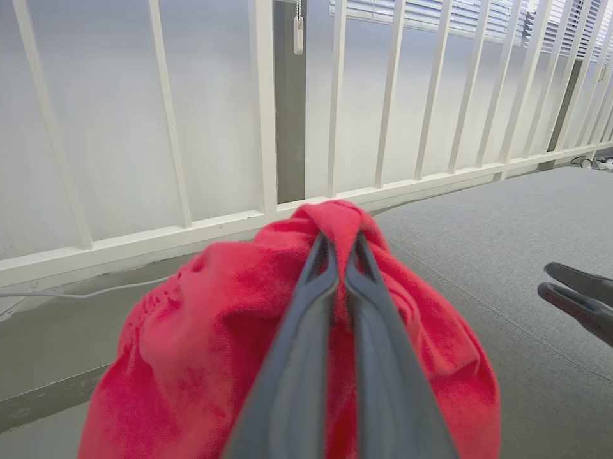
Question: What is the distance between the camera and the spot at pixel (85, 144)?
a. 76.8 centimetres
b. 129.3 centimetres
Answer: a. 76.8 centimetres

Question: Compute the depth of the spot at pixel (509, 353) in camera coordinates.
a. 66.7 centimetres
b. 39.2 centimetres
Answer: b. 39.2 centimetres

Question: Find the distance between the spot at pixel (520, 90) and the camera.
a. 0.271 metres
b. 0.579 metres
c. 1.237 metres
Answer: c. 1.237 metres

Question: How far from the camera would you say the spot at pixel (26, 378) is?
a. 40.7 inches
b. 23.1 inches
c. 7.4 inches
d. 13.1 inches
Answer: b. 23.1 inches

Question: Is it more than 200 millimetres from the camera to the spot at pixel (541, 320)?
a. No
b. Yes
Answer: b. Yes

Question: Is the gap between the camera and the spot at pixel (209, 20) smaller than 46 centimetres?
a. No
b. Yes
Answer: a. No

